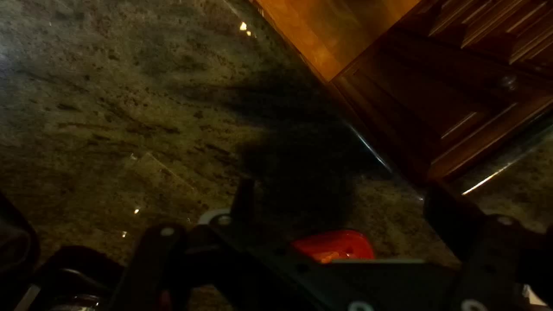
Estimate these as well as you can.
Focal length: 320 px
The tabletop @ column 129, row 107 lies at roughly 37 cm from the camera.
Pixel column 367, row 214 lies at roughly 47 cm from the camera.
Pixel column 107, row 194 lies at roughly 43 cm from the camera.
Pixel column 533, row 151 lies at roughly 43 cm from the camera.
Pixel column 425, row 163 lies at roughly 46 cm from the camera.
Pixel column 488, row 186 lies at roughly 46 cm from the camera.
